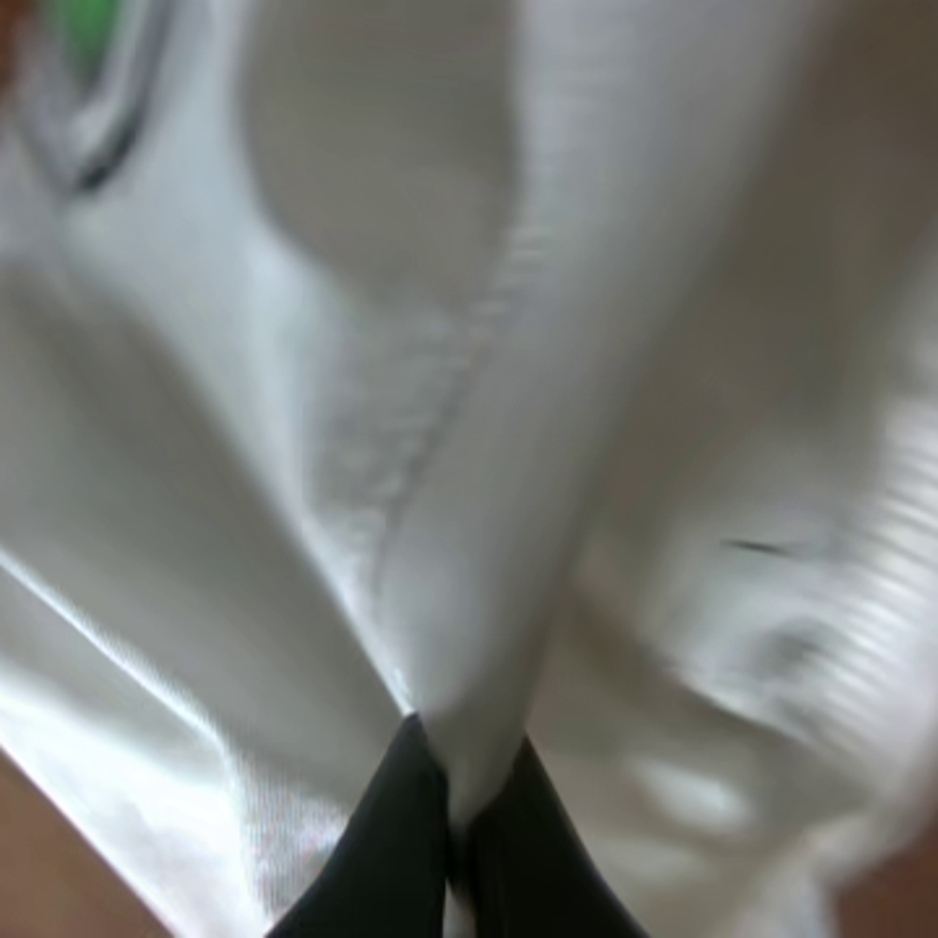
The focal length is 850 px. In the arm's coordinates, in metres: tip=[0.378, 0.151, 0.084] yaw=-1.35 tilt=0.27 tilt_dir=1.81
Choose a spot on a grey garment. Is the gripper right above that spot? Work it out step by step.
Grey garment: pixel (587, 376)
Going straight down, the gripper lands at: (577, 471)
Gap right in the image ≈ 0.000 m
Gap up in the image ≈ 0.019 m
Image right, in the arm's axes = (cos(yaw), sin(yaw)) = (cos(-1.35), sin(-1.35)) = (0.219, -0.976)
Image up, in the arm's axes = (-sin(yaw), cos(yaw)) = (0.976, 0.219)
Move = gap right · image right + gap up · image up = 0.000 · (0.219, -0.976) + 0.019 · (0.976, 0.219) = (0.019, 0.004) m
New position = tip + move = (0.378, 0.151) + (0.019, 0.004) = (0.397, 0.155) m
Distance to move = √(0.019² + 0.004²) = 0.019 m
Lined up (within 0.02 m)? 0.019 < 0.02, so yes
